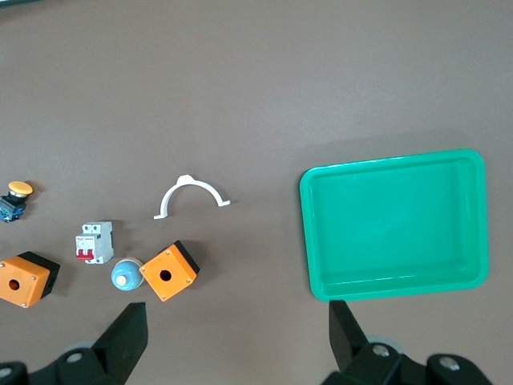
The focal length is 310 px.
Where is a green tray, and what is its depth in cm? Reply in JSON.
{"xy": [396, 224], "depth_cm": 59.9}
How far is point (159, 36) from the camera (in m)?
0.577
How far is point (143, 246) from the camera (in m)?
0.631
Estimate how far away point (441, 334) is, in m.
0.622
